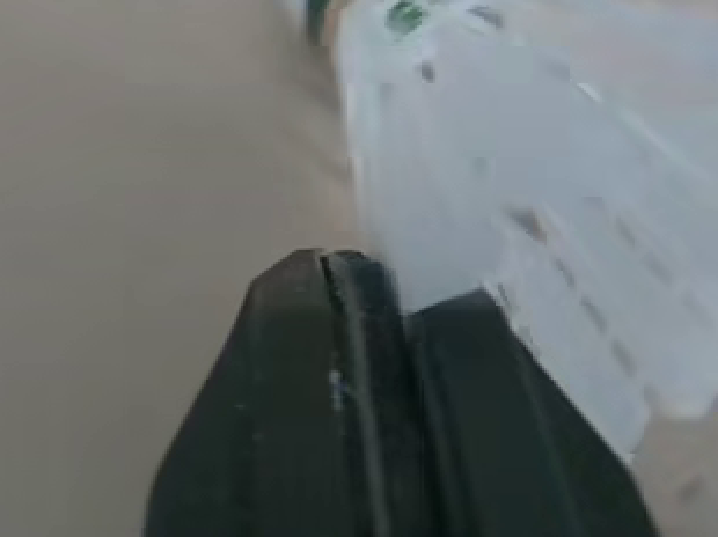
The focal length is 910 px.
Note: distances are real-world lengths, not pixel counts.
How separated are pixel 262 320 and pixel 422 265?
0.084 feet

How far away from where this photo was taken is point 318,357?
0.07m

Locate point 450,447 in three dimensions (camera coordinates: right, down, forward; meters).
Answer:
(0.006, 0.012, 0.064)

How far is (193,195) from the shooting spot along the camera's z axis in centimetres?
10.8

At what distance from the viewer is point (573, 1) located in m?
0.13

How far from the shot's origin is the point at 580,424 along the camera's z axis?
0.07 meters

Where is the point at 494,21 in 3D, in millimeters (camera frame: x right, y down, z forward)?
(17, -32, 118)

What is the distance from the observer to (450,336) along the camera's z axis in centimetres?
7.2

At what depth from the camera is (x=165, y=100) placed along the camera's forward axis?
11.5 centimetres

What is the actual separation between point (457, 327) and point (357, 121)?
0.05 metres

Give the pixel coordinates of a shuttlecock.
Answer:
(577, 158)

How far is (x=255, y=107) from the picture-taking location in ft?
0.39

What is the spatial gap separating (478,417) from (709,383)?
1.88 inches

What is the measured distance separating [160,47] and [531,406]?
0.248 ft

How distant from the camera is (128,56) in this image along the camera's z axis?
0.12 m
